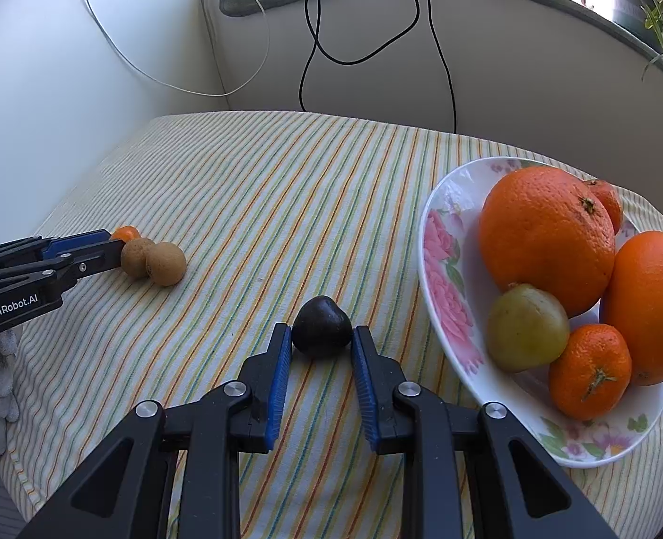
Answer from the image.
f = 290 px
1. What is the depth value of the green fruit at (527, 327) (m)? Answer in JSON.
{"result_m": 0.080}
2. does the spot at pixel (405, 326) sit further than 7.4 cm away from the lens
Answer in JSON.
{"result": true}
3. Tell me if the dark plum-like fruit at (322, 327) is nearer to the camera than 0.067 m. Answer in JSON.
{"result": false}
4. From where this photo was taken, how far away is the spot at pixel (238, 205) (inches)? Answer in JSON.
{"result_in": 7.4}
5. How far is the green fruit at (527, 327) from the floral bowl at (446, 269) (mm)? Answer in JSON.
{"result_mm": 46}
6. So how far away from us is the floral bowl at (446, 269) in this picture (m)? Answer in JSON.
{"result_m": 0.119}
